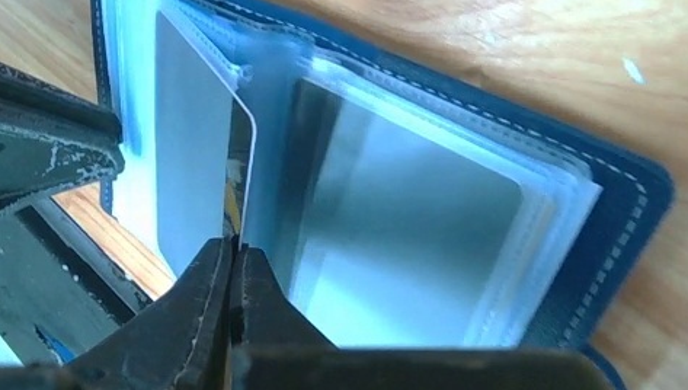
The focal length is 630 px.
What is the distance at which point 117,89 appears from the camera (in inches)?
7.29

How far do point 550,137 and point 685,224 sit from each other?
26 millimetres

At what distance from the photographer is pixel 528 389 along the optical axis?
3.5 cm

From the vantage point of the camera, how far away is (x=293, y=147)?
6.10 inches

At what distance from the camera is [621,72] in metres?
0.110

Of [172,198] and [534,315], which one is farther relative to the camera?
[172,198]

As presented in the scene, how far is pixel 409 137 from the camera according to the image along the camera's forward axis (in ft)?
0.441

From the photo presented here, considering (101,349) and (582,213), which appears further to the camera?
(582,213)

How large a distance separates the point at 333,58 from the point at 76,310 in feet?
0.692

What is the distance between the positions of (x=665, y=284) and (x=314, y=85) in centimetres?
8.0

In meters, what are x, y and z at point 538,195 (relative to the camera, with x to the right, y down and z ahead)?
(0.036, 0.000, 0.122)

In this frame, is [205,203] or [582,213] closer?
[582,213]

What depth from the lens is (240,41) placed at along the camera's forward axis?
14.4 centimetres

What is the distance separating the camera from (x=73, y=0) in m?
0.193

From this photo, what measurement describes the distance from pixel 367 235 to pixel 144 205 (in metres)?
0.087

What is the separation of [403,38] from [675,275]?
6.6 centimetres

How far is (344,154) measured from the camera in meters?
0.147

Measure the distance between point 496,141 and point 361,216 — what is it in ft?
0.130

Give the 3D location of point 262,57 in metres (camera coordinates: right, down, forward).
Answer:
(-0.019, -0.032, 0.142)

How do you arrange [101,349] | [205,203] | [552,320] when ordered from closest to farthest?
1. [101,349]
2. [552,320]
3. [205,203]

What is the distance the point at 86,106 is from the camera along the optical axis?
182mm

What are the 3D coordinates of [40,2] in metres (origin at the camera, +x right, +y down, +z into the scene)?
(-0.107, -0.068, 0.205)

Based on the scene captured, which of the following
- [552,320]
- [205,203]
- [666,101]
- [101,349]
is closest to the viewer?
[101,349]
